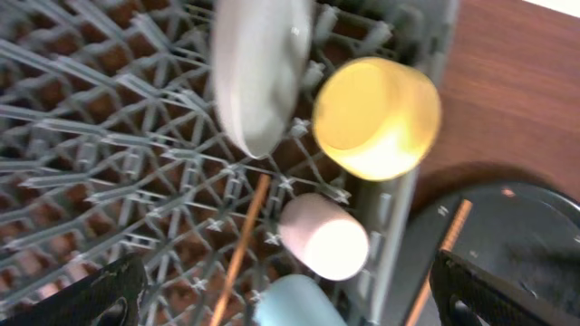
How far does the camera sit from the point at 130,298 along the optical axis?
8.7 centimetres

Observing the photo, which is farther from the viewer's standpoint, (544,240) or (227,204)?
(544,240)

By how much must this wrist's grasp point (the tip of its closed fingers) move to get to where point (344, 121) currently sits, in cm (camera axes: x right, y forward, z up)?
(5.0, 17.2, 7.2)

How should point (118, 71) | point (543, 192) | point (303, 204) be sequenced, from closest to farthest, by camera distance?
1. point (303, 204)
2. point (118, 71)
3. point (543, 192)

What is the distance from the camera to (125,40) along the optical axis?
329 mm

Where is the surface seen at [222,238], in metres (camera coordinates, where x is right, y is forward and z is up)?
(-0.080, 0.346, -0.088)

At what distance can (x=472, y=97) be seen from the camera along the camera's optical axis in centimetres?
37.8

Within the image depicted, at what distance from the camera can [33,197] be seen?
327 millimetres

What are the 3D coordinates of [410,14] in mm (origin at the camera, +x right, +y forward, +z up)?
(130, 315, 160)

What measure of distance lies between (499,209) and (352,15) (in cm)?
30.8

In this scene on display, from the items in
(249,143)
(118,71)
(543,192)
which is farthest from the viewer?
(543,192)

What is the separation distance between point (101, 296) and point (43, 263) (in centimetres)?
35.4

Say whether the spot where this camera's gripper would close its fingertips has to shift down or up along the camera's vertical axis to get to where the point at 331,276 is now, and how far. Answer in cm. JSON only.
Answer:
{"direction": "down", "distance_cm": 6.5}

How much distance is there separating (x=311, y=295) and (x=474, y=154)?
27.6 cm

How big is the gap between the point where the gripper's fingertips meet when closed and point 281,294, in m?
0.21

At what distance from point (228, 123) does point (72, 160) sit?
0.24 metres

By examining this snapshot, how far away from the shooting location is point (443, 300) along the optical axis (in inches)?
3.45

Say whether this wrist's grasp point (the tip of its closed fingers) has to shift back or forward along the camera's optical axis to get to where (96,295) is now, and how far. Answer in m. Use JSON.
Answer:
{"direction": "back", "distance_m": 0.022}

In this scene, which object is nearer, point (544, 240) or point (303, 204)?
point (303, 204)

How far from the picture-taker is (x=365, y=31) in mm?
354

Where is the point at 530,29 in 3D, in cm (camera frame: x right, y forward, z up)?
(31.6, 38.4, 17.7)

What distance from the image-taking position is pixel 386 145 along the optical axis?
0.24m

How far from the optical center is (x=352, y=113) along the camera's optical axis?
0.26m

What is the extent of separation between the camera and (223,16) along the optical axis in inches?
6.38

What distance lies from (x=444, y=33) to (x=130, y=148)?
0.34 m

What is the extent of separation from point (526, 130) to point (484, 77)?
91 millimetres

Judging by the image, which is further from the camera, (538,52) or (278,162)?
(538,52)
